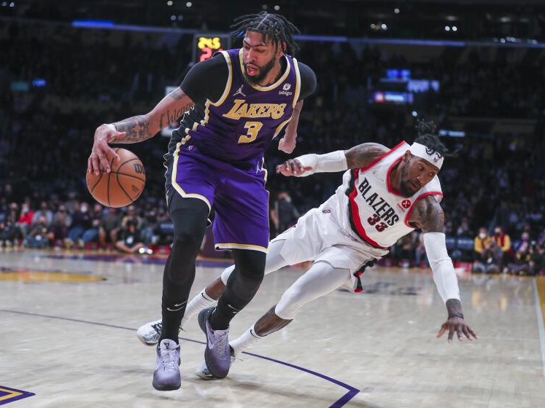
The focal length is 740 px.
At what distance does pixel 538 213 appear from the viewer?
2103 centimetres

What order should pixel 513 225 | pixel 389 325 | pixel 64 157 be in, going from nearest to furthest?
1. pixel 389 325
2. pixel 513 225
3. pixel 64 157

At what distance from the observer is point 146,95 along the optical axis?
26142mm

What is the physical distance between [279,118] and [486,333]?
3.92 metres

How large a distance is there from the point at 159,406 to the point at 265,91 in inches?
72.5

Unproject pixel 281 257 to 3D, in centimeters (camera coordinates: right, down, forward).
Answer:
(6, 37, 509)

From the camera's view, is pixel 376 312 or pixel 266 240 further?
pixel 376 312

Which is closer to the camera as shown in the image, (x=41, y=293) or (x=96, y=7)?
(x=41, y=293)

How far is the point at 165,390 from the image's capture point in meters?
4.00

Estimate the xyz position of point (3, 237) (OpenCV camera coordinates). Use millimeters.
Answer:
(-6805, 839, 18666)

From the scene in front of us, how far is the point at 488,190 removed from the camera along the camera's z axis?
2298 cm

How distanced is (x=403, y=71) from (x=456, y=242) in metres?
10.6

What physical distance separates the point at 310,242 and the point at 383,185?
0.67 meters

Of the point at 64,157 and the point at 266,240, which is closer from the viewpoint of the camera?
the point at 266,240

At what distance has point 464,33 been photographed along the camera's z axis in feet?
89.5

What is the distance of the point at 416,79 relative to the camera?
26494 mm

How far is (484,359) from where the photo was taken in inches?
226

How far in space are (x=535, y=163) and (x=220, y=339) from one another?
21.5 metres

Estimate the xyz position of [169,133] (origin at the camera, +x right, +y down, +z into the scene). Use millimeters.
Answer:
(-2158, -1477, 15453)

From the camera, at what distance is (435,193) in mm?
4751

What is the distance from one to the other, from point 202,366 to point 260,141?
4.69 ft

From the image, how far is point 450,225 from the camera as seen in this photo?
64.7ft

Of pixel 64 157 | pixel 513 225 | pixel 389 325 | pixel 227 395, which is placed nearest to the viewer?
pixel 227 395
